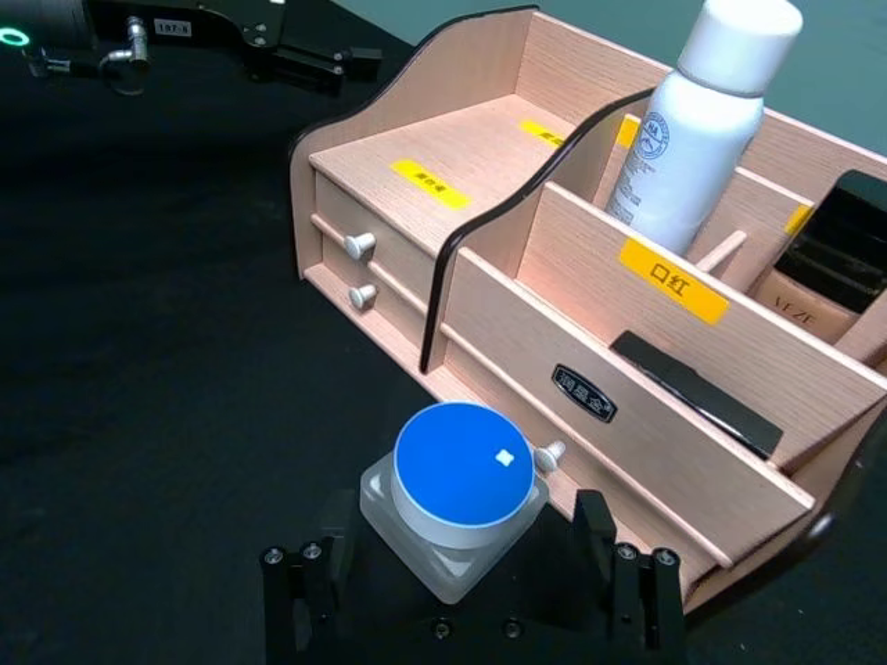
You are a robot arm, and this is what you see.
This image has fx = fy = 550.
Is the blue lid's width bigger than 30 mm? (Y/N)
Y
Roughly how far is the bottle at (703, 117) from the blue lid at (463, 460) in the actual scene, in mm? Roughly is fine. Reply in plain English.
As the crow flies, the bottle at (703, 117) to the blue lid at (463, 460) is 160 mm.
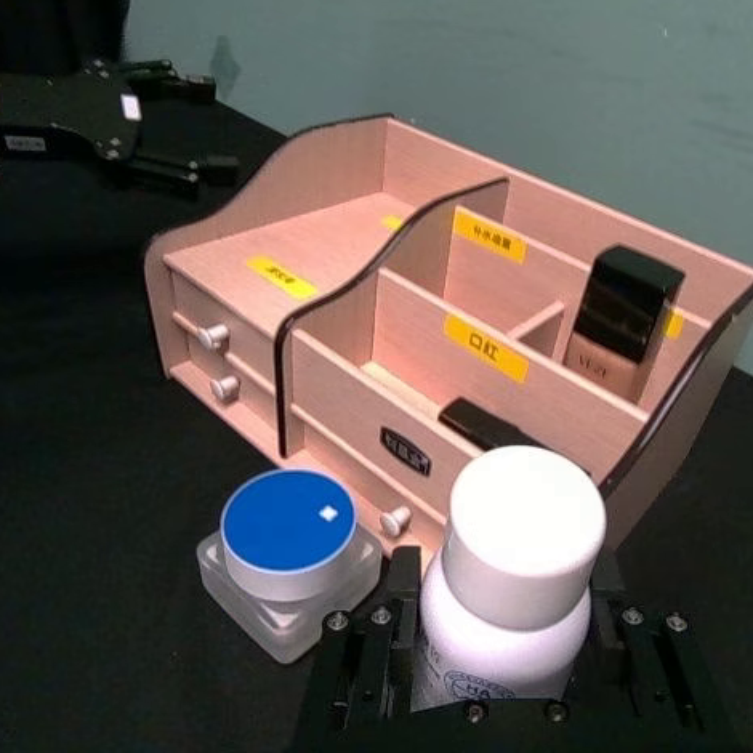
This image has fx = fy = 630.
Roughly how far is the blue lid at (290, 519) from the bottle at (503, 591) in the actual scene, in mm? Roughly is fine. Reply in plain English.
As the crow flies, the blue lid at (290, 519) to the bottle at (503, 591) is 154 mm.
